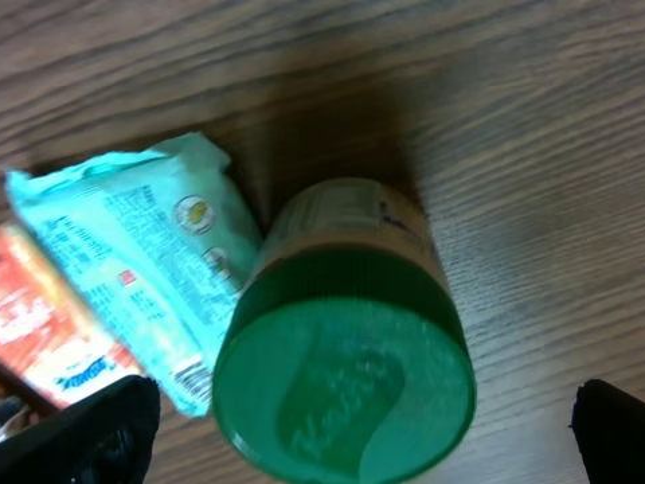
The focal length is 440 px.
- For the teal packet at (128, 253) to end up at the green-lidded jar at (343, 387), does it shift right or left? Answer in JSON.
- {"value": "right"}
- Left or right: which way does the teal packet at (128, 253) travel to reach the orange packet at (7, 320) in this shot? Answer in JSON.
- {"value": "left"}
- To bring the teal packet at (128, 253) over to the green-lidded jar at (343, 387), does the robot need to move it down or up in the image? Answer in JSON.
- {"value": "down"}
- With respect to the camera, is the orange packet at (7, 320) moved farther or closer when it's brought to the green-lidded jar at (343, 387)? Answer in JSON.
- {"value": "closer"}
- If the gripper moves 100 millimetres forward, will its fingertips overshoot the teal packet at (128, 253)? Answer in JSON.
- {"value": true}
